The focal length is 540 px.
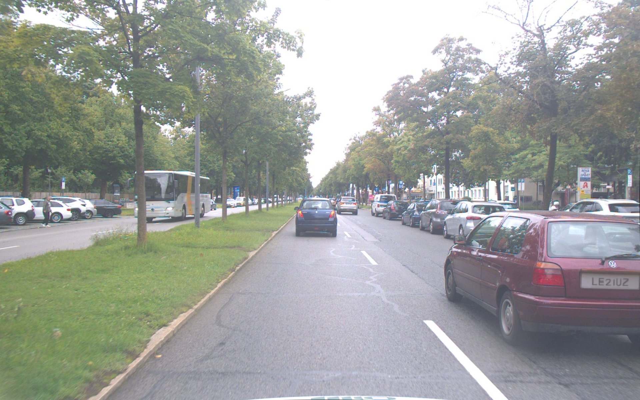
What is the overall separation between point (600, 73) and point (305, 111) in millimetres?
25213

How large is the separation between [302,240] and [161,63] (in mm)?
8058

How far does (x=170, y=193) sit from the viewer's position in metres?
38.1

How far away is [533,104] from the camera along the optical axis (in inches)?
793

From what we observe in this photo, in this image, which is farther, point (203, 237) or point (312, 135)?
point (312, 135)

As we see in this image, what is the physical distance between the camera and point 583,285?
15.4 feet

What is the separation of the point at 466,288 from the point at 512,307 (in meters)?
1.85

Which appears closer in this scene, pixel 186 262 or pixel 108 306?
pixel 108 306

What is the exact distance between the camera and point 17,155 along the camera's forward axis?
3146 centimetres

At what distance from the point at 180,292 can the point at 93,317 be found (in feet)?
5.51

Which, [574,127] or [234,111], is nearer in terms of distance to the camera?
[574,127]

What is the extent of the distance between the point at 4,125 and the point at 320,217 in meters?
21.1

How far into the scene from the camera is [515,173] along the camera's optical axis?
57.8 meters

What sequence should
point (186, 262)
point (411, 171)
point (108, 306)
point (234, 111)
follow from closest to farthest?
point (108, 306)
point (186, 262)
point (234, 111)
point (411, 171)

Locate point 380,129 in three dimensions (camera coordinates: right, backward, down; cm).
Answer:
(646, -6271, -742)

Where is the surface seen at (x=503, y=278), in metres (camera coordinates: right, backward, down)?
(2.01, -6.07, 0.88)

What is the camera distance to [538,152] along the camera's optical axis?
58.9 metres

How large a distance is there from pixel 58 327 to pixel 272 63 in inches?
322

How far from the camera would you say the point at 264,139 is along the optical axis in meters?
32.0

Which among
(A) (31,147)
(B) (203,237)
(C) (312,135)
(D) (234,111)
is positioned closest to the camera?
(B) (203,237)

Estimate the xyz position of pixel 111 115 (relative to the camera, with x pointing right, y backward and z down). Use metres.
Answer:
(-24.10, -60.79, -8.76)

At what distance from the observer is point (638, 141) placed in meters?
12.5

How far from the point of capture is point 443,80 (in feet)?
105
